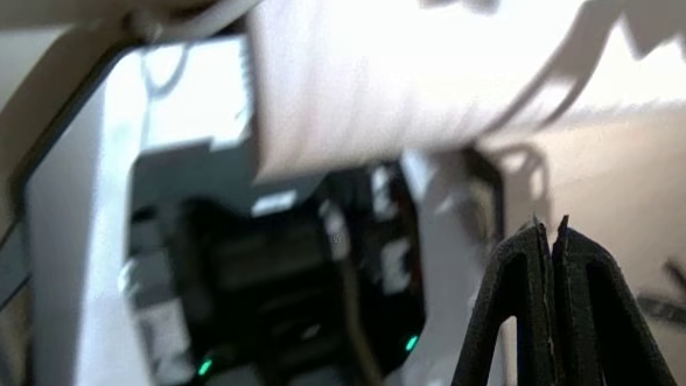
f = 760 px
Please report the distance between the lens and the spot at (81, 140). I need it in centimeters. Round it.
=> 72 cm
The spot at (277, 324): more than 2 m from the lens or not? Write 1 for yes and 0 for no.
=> 0
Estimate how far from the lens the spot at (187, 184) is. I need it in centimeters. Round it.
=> 79 cm
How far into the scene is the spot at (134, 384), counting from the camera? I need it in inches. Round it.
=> 33 in
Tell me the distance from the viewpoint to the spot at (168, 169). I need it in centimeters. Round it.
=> 77 cm
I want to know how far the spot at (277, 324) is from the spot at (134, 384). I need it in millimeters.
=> 161 mm
